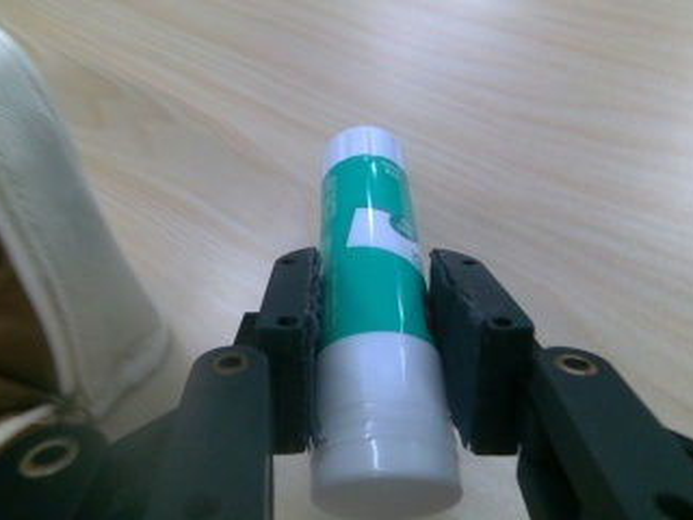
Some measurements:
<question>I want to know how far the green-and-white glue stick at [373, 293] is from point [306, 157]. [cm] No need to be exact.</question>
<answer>13</answer>
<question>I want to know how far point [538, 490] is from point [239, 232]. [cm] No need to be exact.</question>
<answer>14</answer>
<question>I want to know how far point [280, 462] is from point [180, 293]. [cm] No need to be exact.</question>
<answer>7</answer>
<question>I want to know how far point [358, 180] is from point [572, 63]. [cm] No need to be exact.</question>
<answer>16</answer>
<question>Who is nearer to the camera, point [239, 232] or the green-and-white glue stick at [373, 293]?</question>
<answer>green-and-white glue stick at [373, 293]</answer>
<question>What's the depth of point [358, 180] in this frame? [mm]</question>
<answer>139</answer>
